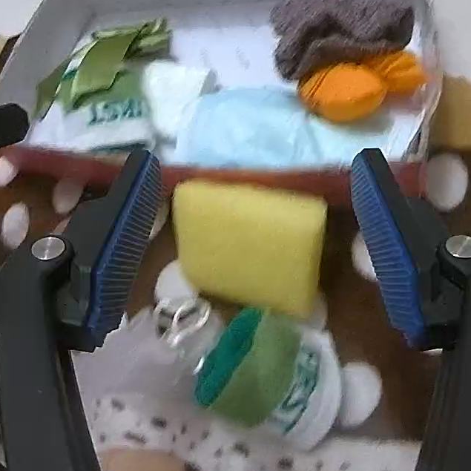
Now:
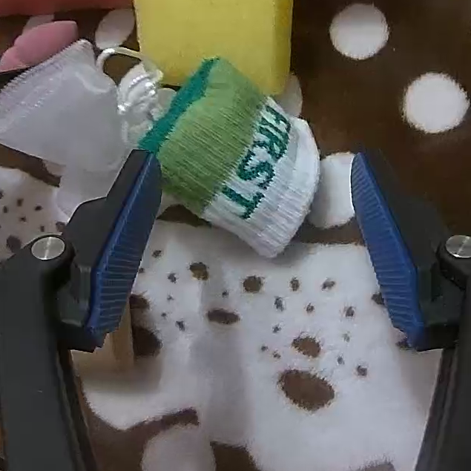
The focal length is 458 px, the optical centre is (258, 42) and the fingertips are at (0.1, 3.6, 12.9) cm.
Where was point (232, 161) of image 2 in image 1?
[276, 401]
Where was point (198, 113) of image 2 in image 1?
[249, 369]
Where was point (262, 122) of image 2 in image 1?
[299, 366]
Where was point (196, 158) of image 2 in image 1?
[247, 399]
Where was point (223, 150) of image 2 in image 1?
[270, 395]
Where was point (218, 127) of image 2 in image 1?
[266, 379]
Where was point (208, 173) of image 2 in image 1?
[256, 409]
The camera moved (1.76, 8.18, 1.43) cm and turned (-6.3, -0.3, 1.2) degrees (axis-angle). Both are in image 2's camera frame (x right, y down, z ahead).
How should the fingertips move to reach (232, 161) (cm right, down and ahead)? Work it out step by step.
Match in image 1: (276, 401)
Lens distortion: too large to triangulate
Depth ≈ 12.7 cm
Right of the camera = (x − centre x) × depth ÷ focal length = (232 − 258) × 12.7 ÷ 458 = -0.7 cm
Down from the camera = (y − centre y) × depth ÷ focal length = (161 − 42) × 12.7 ÷ 458 = 3.3 cm
From the fingertips = (right, down, depth) − fingertips = (-0.7, 3.3, 12.7) − (0.1, 3.6, 12.9) = (-0.8, -0.3, -0.2) cm
Between the fingers? yes
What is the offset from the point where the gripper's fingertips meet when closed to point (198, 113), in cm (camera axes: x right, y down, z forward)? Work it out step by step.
Match in image 1: (249, 369)
Lens distortion: too large to triangulate
Depth ≈ 13.2 cm
Right of the camera = (x − centre x) × depth ÷ focal length = (198 − 258) × 13.2 ÷ 458 = -1.7 cm
Down from the camera = (y − centre y) × depth ÷ focal length = (113 − 42) × 13.2 ÷ 458 = 2.0 cm
From the fingertips = (right, down, depth) − fingertips = (-1.7, 2.0, 13.2) − (0.1, 3.6, 12.9) = (-1.8, -1.6, 0.3) cm
Between the fingers? maybe
